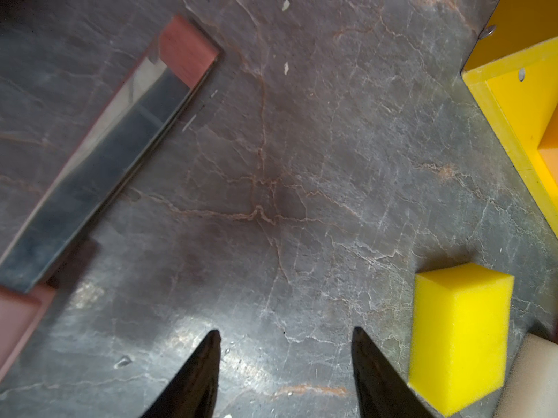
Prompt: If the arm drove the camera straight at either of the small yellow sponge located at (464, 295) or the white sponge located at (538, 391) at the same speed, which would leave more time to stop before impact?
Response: the white sponge

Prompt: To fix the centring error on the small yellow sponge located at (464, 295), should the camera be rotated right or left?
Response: right

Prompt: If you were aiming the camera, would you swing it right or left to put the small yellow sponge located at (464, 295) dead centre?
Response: right

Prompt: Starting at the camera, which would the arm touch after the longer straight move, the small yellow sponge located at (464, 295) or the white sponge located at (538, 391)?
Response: the white sponge

